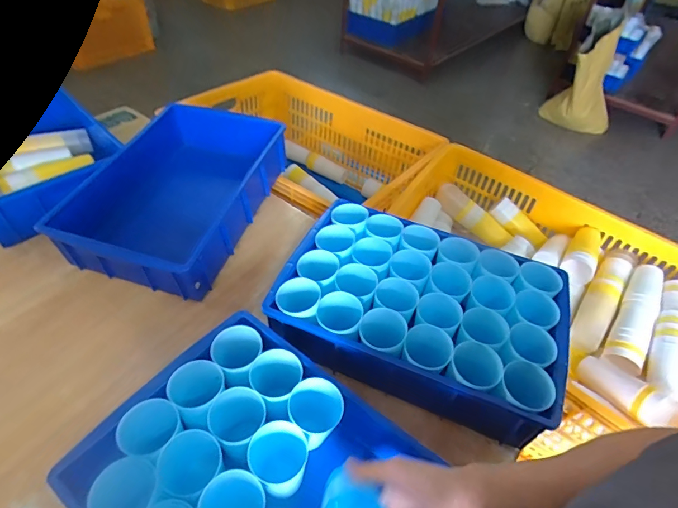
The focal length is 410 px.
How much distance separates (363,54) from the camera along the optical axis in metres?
2.58

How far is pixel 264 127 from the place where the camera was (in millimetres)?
829

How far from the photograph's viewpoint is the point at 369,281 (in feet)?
2.05

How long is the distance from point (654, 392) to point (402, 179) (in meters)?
0.61

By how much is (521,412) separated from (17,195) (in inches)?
33.09

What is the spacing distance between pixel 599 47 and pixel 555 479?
221.1cm

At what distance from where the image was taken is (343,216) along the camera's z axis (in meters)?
0.70

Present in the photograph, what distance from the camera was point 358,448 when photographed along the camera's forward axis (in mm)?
524

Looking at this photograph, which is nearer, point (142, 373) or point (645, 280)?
point (142, 373)

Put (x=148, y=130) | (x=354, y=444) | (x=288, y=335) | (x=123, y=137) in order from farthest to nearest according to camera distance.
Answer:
(x=123, y=137) > (x=148, y=130) > (x=288, y=335) > (x=354, y=444)

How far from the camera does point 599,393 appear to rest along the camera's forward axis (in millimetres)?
710

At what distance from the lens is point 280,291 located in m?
0.58

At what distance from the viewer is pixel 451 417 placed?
56.2 centimetres

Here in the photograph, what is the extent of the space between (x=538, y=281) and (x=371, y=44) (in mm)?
2316

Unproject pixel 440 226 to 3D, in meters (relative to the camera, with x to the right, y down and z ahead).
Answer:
(0.257, -0.070, 1.038)

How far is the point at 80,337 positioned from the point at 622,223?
1053 millimetres

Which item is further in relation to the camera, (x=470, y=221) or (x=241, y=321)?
(x=470, y=221)

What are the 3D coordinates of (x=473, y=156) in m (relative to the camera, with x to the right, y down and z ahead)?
(0.333, -0.242, 1.016)

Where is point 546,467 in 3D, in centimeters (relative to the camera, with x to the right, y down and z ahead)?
(18.7, 19.2, 36.7)

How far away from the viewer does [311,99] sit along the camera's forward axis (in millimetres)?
1192

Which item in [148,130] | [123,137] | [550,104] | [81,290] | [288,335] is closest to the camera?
[288,335]

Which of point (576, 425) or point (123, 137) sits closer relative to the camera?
point (576, 425)

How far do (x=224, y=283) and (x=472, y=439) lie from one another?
1.496 feet
